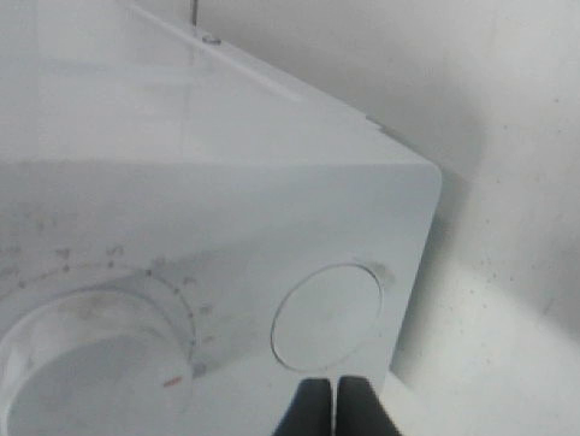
Input: Can you estimate how wide the button at (325, 316) actually is in inches? Just the number.
Output: 1.4
